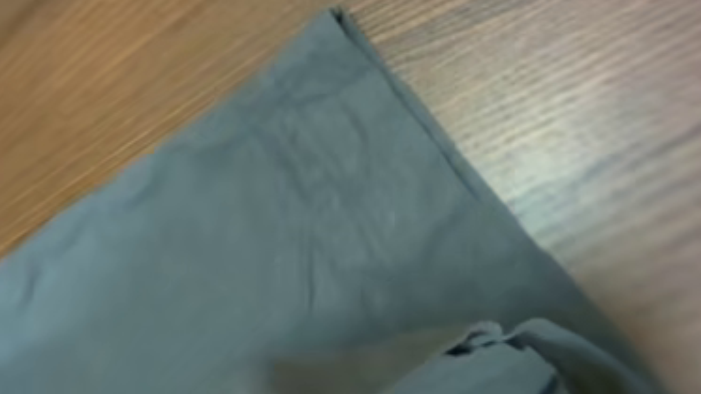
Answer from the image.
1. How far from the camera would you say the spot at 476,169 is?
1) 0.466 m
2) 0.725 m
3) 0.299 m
3
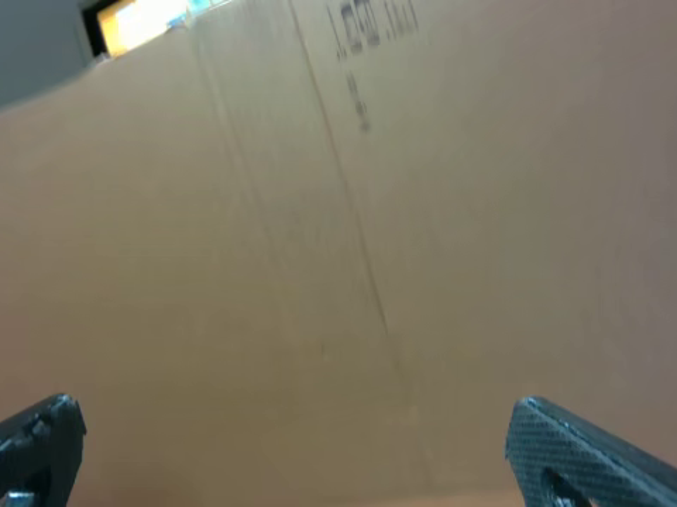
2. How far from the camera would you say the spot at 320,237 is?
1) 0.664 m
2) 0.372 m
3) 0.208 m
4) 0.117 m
1
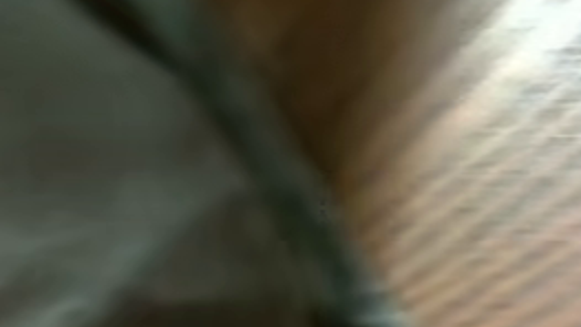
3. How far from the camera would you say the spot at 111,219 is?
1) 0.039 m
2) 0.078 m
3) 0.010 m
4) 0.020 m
2
